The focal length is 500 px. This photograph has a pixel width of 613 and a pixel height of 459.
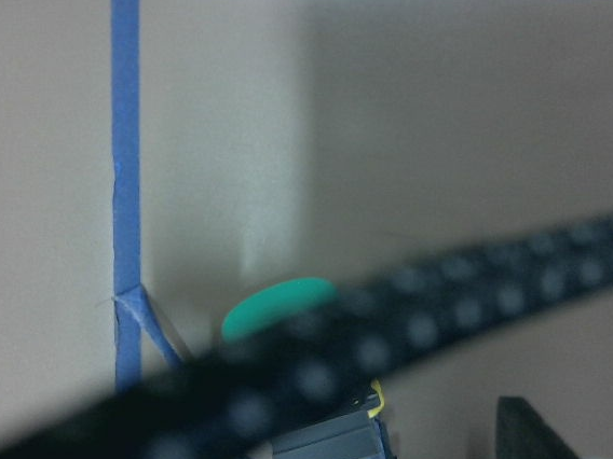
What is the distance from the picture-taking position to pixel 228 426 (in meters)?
0.164

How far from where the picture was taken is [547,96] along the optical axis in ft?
0.558

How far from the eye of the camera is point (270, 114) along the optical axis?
6.86 inches

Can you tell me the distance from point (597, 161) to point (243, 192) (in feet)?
0.402

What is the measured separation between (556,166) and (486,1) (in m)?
0.060

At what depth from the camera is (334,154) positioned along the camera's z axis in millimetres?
175

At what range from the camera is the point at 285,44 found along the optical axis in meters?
0.171

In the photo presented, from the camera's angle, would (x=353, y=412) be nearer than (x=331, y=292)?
Yes

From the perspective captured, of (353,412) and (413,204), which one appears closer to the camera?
(353,412)

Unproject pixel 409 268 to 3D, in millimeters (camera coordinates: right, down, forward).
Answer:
(37, 14, 180)

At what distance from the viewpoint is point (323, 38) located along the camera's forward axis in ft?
0.558

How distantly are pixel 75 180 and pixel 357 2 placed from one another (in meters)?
0.116

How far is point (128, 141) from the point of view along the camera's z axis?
17.6cm

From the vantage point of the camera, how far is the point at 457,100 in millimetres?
171

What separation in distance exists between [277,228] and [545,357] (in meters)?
0.107

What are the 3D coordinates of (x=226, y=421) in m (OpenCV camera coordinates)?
(-0.027, 0.064, 0.164)

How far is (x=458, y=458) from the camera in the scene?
188mm

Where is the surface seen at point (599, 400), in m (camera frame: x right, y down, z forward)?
(0.107, 0.063, 0.183)

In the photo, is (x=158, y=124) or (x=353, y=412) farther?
(x=158, y=124)

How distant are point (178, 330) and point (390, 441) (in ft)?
0.294

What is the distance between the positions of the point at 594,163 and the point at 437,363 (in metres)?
0.089
